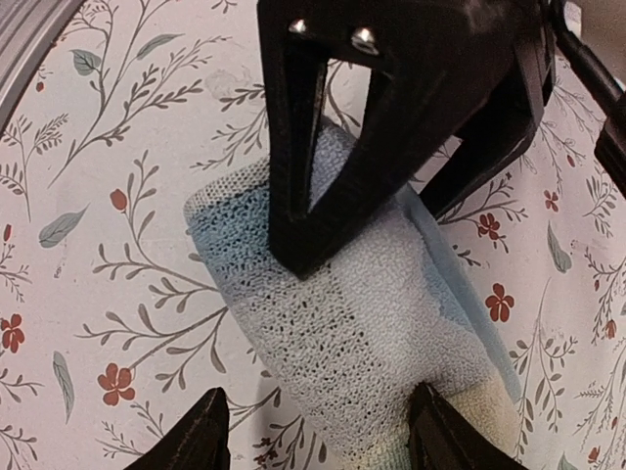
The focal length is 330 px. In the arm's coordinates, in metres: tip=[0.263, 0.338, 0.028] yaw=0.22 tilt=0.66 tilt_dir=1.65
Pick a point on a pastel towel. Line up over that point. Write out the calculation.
Pastel towel: at (377, 325)
Where the gripper would land: (318, 403)
Gap right in the picture ~ 0.015 m
Gap up in the picture ~ 0.025 m
Picture right, in the arm's axes = (cos(yaw), sin(yaw)) = (cos(0.22), sin(0.22)) = (0.976, 0.218)
Picture up, in the arm's axes = (-sin(yaw), cos(yaw)) = (-0.218, 0.976)
Move = gap right * picture right + gap up * picture up = 0.015 * (0.976, 0.218) + 0.025 * (-0.218, 0.976) = (0.009, 0.028) m
New position = tip + move = (0.263, 0.338) + (0.009, 0.028) = (0.272, 0.366) m
Length of the move = sqrt(0.009**2 + 0.028**2) = 0.029 m
Lined up before the move (within 0.02 m)? 0.029 >= 0.02, so no
